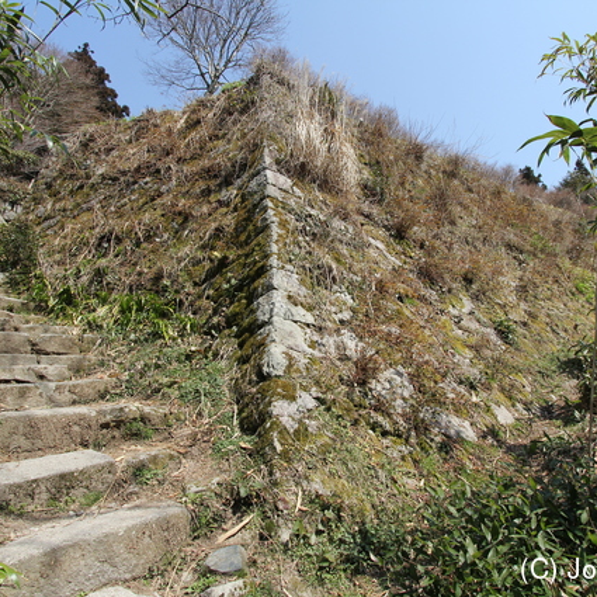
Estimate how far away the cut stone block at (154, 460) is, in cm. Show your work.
Edge pixels: (122, 463), (178, 457)
Actual span ~ 30.0 cm
Span in the image = sqrt((178 - 122)**2 + (463 - 457)**2) = 56 px
Focal length ~ 460 px
Depth = focal length * actual span / span in the image = 460 * 30.0 / 56 = 246.4 cm
